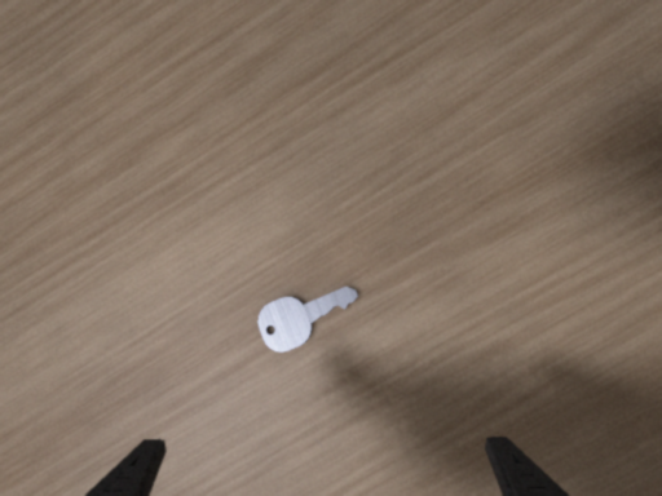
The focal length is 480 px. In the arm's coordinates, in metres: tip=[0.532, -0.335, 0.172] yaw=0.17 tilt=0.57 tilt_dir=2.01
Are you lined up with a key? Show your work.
Key: at (298, 318)
Where the gripper would land: (356, 393)
Gap right in the image ≈ -0.023 m
Gap up in the image ≈ 0.030 m
Image right, in the arm's axes = (cos(yaw), sin(yaw)) = (cos(0.17), sin(0.17)) = (0.986, 0.169)
Image up, in the arm's axes = (-sin(yaw), cos(yaw)) = (-0.169, 0.986)
Move = gap right * image right + gap up * image up = -0.023 * (0.986, 0.169) + 0.030 * (-0.169, 0.986) = (-0.028, 0.026) m
New position = tip + move = (0.532, -0.335) + (-0.028, 0.026) = (0.504, -0.309) m
Distance to move = sqrt((-0.028)^2 + 0.026^2) = 0.038 m
Lined up (within 0.02 m)? 0.038 >= 0.02, so no
